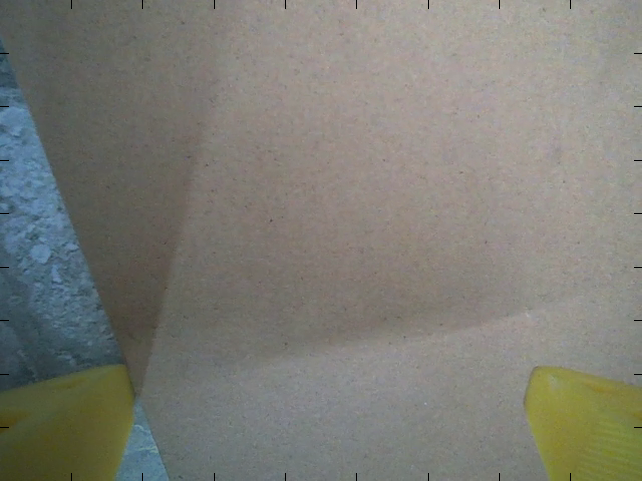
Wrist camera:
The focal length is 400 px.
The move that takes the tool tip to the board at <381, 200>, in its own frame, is 1.2 centimeters right, 4.0 centimeters up and 2.1 centimeters forward.
